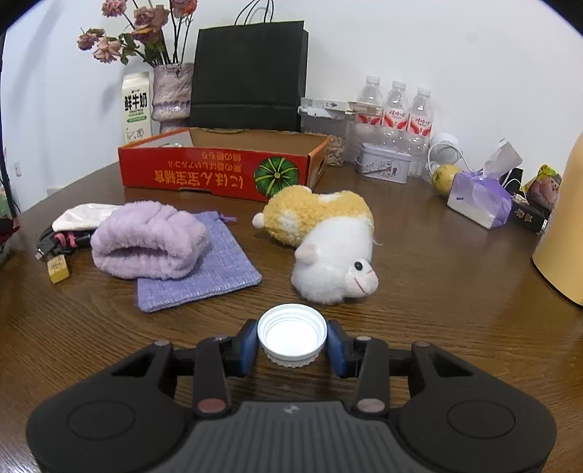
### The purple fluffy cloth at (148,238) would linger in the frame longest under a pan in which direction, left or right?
left

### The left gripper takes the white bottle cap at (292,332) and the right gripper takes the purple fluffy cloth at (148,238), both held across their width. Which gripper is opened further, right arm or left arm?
right arm

